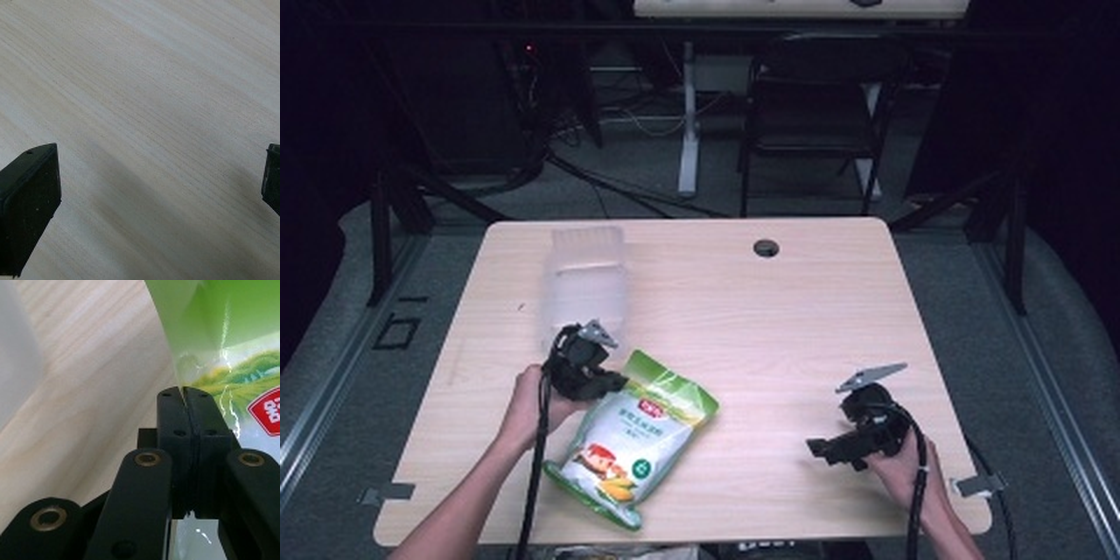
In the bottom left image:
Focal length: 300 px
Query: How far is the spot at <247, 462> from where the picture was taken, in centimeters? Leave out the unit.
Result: 7.4
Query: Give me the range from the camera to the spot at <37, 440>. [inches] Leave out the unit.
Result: 6.1
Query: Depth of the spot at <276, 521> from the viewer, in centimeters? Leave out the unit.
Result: 5.5
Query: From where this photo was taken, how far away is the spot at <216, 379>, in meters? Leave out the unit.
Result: 0.134
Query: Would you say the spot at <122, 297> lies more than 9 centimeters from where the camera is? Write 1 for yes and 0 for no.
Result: 1
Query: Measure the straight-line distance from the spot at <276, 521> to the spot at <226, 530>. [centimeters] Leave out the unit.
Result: 2.8
